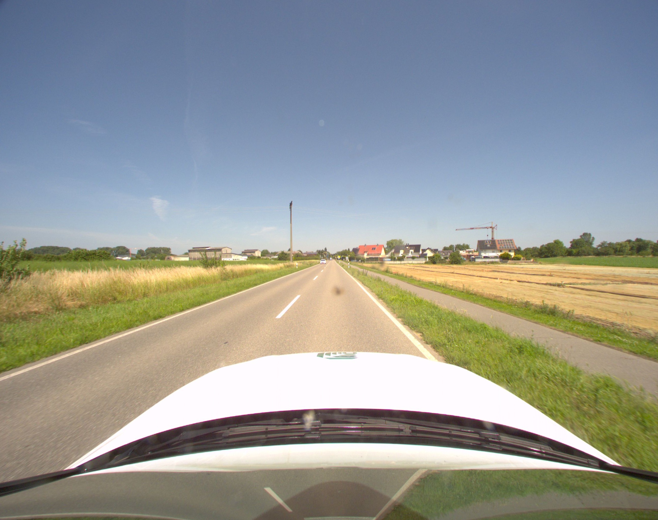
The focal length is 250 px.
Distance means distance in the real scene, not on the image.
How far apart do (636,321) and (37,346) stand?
15.9 m

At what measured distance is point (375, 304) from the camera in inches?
332

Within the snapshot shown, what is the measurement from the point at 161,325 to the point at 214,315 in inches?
48.3

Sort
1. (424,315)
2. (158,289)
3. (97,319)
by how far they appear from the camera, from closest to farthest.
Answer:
1. (424,315)
2. (97,319)
3. (158,289)

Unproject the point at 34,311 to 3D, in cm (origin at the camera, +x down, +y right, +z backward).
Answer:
(144, -828, -681)

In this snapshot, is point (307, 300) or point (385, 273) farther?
point (385, 273)

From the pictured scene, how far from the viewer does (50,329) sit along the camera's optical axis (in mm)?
5201

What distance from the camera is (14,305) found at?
7.02m

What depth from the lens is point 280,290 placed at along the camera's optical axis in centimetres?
1246

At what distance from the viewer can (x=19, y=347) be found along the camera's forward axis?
4321mm

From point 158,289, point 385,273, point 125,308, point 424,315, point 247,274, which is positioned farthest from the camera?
point 385,273

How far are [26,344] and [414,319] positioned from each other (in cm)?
754

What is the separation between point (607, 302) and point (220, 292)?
18949 mm

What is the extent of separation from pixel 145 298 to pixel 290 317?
7411mm

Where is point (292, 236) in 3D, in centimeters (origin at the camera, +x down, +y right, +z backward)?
(-393, -756, -4512)

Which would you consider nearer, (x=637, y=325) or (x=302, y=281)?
(x=637, y=325)

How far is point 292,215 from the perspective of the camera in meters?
45.1

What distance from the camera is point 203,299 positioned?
31.6ft

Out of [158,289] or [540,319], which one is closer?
[540,319]

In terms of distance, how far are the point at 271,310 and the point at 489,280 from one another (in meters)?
24.7

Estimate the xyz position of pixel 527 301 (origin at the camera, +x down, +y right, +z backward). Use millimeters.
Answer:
(2078, 9489, -12073)

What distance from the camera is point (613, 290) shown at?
1634 cm

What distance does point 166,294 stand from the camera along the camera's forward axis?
1143 cm
